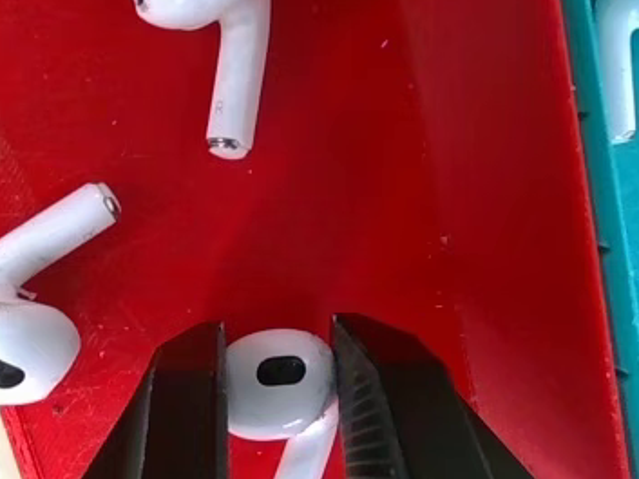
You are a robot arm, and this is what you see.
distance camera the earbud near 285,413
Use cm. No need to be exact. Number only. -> 9
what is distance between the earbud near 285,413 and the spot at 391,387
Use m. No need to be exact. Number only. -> 0.02
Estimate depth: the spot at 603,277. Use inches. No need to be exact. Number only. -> 3
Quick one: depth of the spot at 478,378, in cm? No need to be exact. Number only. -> 12
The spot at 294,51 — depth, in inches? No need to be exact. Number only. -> 4
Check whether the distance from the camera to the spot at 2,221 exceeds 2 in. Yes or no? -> yes
